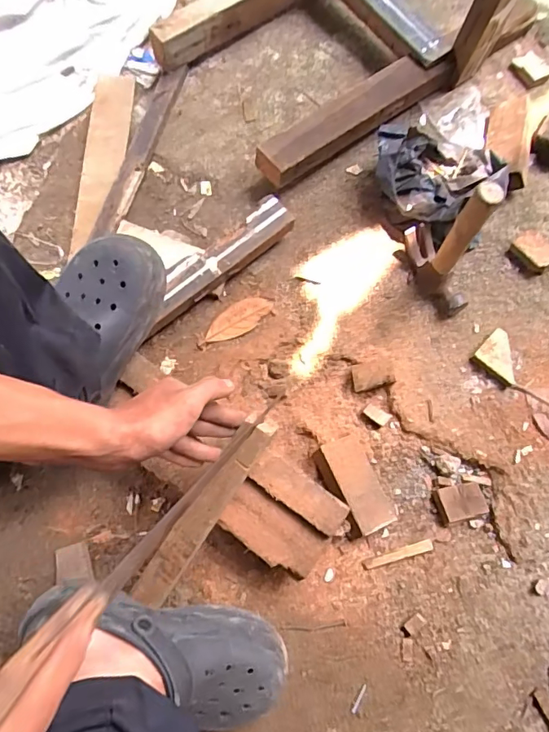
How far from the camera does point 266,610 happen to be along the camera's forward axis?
1.920 feet

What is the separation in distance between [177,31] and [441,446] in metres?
0.733

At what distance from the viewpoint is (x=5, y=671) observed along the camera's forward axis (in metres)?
0.245

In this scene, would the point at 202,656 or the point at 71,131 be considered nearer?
the point at 202,656

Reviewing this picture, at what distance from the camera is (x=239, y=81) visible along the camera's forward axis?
82.0 centimetres

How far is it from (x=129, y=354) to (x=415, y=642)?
1.543 feet

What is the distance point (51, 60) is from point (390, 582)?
95.9cm

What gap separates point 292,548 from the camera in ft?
1.768

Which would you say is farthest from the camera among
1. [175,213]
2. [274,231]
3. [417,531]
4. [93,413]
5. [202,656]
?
[175,213]

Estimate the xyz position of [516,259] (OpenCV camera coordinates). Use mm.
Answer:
(350, -154, 710)

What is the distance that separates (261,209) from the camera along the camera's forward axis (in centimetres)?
68.8

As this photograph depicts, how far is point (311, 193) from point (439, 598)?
591mm

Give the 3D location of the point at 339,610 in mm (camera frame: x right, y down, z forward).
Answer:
(77, 291, 584)

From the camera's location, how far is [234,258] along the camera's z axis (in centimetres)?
67.0

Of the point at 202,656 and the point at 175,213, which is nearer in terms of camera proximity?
the point at 202,656

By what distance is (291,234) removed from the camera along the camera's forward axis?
2.431 ft

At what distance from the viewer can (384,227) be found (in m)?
0.739

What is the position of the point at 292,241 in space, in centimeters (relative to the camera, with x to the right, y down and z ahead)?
(2.6, -18.7, 73.7)

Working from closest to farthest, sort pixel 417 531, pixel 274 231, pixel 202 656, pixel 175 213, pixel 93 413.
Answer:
pixel 93 413, pixel 202 656, pixel 417 531, pixel 274 231, pixel 175 213

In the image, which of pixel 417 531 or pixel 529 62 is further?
pixel 529 62

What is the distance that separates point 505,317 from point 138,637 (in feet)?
1.978

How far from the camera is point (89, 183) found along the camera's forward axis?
0.761m

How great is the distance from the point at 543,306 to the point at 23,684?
0.722 m
